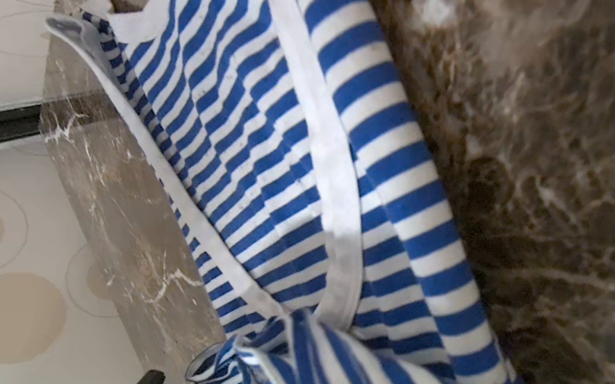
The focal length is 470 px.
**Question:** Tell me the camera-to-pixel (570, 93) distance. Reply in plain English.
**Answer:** Maybe 8.2 centimeters.

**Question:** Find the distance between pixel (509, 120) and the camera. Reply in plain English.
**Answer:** 9.5 centimeters or so.

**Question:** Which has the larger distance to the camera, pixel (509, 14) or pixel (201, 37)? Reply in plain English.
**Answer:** Pixel (201, 37) is more distant.

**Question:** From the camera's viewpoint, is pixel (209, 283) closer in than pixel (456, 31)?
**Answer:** no

